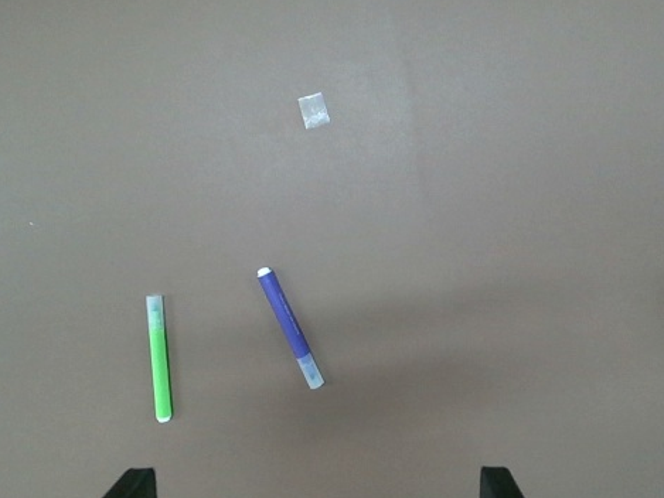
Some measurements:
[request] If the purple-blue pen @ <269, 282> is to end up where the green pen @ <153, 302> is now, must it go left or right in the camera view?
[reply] left
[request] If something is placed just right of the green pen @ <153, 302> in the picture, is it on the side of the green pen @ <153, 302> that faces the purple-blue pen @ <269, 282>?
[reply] yes
